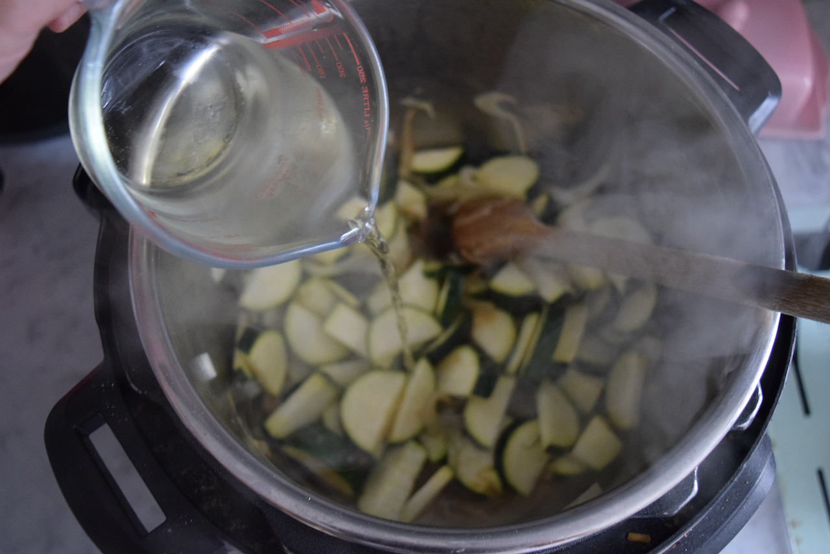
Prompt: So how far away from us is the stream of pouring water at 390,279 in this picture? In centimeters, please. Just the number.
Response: 29.5

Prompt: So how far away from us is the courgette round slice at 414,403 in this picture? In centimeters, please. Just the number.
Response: 29.4

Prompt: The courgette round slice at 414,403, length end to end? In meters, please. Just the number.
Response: 0.038

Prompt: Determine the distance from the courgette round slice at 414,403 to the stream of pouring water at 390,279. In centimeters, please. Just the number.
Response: 5.6

